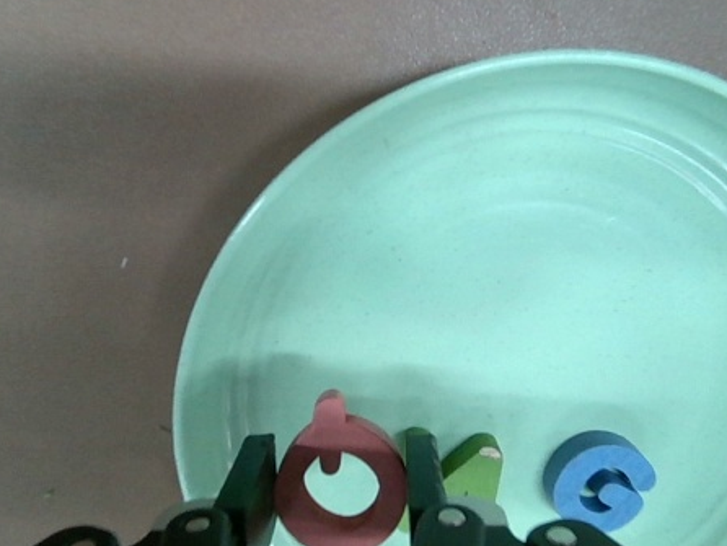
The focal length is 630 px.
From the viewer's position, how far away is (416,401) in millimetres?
190

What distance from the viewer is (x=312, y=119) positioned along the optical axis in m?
0.17

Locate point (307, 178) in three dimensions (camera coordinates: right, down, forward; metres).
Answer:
(-0.014, -0.023, 0.152)

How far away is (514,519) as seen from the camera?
203mm

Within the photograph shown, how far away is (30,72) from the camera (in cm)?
16.6

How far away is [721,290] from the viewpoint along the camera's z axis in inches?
7.20

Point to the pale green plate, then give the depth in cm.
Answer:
[540,237], 17.7 cm

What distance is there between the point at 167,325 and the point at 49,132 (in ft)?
0.20

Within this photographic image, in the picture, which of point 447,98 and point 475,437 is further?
point 475,437

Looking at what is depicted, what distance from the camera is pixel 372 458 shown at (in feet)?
0.49

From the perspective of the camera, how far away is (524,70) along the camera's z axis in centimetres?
14.7

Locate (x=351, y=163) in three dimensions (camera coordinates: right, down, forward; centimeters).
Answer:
(-0.3, -2.8, 15.8)

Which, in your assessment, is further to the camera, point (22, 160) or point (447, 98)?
point (22, 160)

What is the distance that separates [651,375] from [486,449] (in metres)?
0.06

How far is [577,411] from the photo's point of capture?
193mm

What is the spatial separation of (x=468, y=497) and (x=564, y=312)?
62 mm

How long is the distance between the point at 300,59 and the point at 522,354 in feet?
0.35

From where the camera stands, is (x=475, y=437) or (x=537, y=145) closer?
(x=537, y=145)
